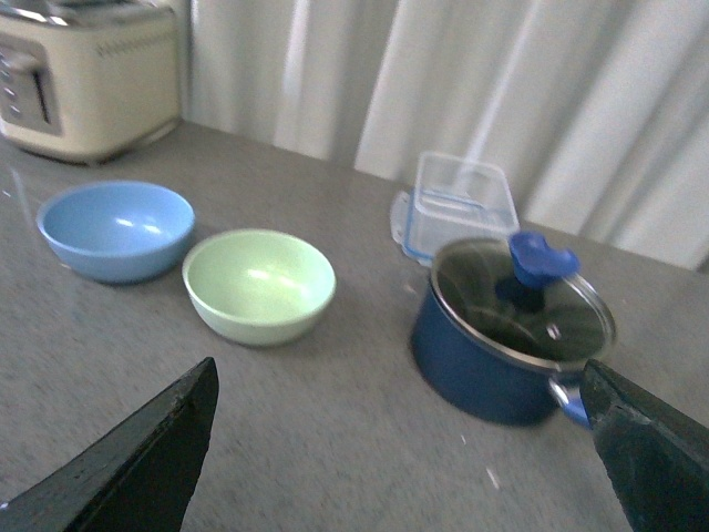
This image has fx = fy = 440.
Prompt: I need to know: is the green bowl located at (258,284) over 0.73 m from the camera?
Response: Nope

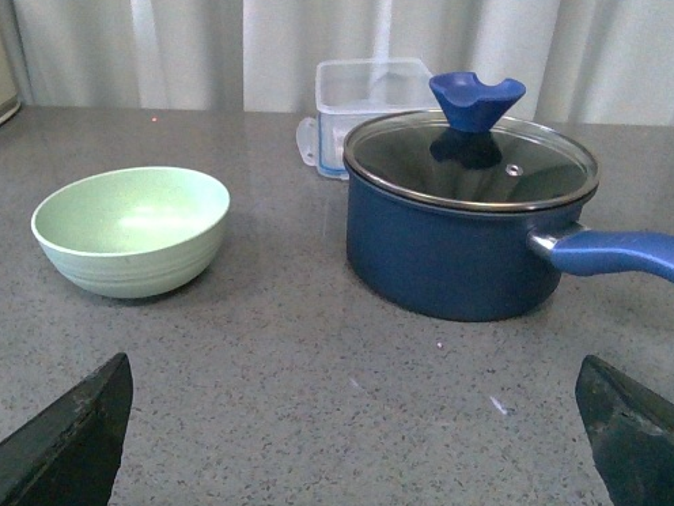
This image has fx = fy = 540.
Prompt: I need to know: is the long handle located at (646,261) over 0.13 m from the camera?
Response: Yep

